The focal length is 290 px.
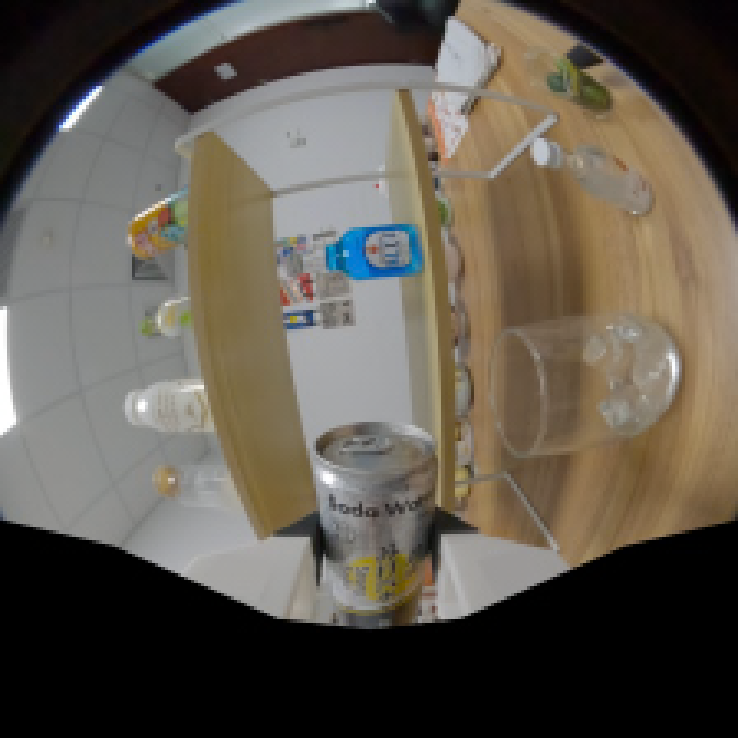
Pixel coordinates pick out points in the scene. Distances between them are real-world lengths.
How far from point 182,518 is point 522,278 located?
1.96 meters

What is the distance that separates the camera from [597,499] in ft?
0.61

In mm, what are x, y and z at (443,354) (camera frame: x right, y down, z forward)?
(48, -11, 182)

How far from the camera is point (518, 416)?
0.14 meters

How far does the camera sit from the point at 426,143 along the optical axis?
1.665ft

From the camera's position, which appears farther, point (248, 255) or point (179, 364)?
point (179, 364)

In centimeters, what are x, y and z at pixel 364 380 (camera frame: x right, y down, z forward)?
(-3.8, 6.9, 209.8)

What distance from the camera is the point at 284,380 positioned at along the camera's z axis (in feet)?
1.17

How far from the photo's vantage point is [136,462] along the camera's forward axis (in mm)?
1318

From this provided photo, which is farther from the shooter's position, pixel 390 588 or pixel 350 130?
pixel 350 130

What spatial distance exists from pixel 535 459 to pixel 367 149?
226.4cm

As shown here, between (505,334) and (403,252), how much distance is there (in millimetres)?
94

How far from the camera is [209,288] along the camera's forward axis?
0.19 m

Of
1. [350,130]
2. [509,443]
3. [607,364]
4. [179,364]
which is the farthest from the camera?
[179,364]

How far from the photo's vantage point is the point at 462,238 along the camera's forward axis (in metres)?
0.52

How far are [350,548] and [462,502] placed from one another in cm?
71.9

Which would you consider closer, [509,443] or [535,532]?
[509,443]

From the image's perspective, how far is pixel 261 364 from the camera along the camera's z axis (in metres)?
0.29

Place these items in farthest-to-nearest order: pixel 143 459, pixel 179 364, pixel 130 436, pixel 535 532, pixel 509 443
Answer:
pixel 179 364
pixel 143 459
pixel 130 436
pixel 535 532
pixel 509 443

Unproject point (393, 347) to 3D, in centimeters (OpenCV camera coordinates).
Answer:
(17.4, -16.7, 203.7)

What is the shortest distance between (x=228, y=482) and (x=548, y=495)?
371 millimetres

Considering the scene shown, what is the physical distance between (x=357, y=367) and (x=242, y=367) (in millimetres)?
1835

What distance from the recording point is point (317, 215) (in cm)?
182.4
